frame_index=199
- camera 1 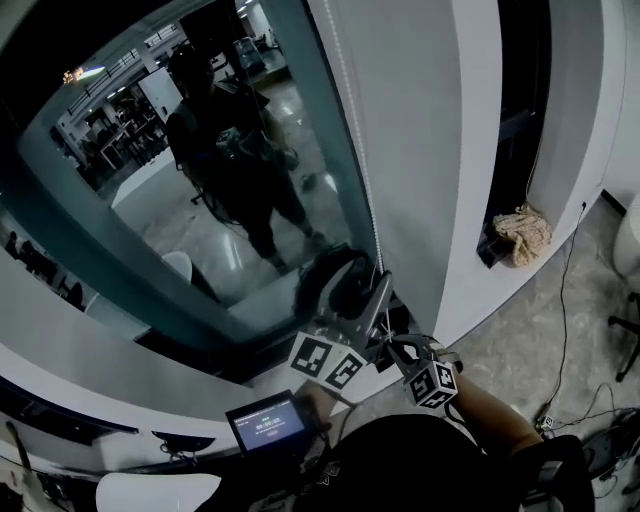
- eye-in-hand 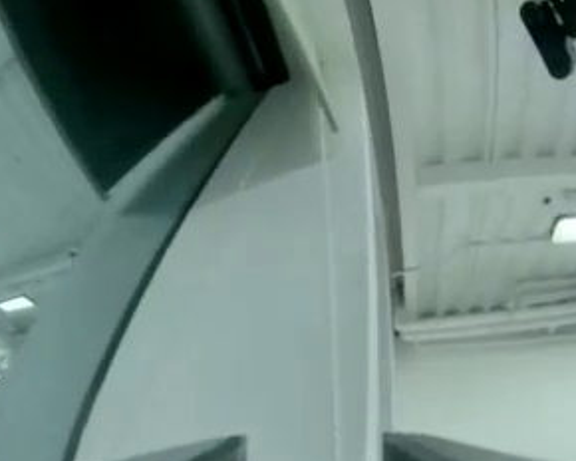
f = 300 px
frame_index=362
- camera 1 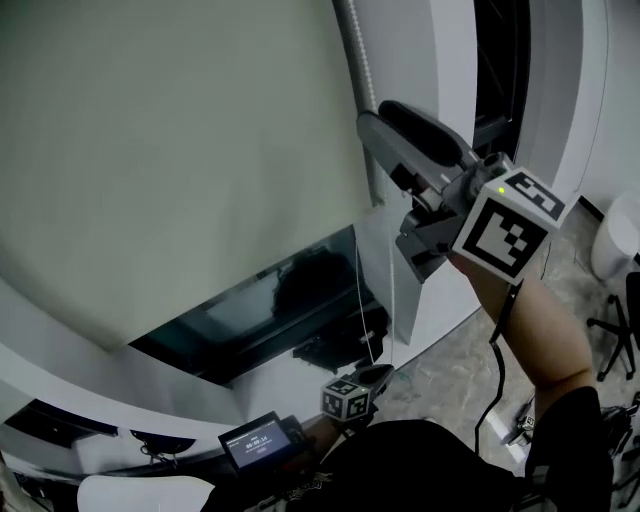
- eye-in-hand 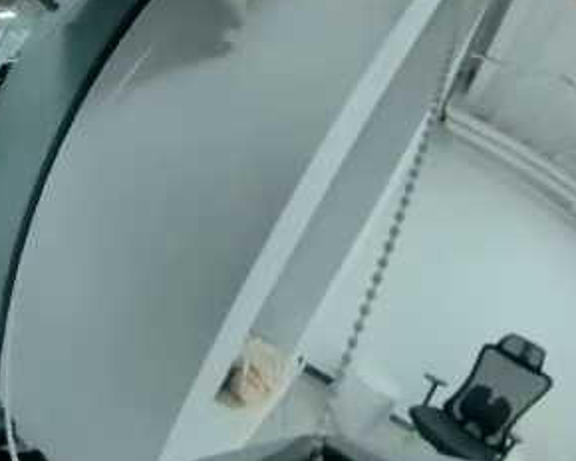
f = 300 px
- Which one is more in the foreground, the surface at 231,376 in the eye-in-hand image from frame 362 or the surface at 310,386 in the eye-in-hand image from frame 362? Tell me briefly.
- It looks like the surface at 231,376 in the eye-in-hand image from frame 362 is nearer.
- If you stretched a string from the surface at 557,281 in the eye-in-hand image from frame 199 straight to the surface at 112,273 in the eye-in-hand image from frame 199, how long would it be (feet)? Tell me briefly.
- It comes to 9.9 ft.
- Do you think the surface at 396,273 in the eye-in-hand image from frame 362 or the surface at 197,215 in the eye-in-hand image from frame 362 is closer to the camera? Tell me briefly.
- The surface at 197,215 in the eye-in-hand image from frame 362 is nearer.
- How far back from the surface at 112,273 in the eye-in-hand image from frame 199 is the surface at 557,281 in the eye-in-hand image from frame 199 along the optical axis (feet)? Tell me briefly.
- 4.8 ft, approximately.
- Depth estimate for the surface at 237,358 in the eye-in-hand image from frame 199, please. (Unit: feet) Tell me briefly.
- 1.0 ft, roughly.
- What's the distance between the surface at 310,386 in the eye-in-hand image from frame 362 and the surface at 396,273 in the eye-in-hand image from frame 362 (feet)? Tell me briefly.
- 4.0 ft or so.
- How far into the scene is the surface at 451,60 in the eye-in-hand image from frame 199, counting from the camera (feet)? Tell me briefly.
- 4.1 ft or so.
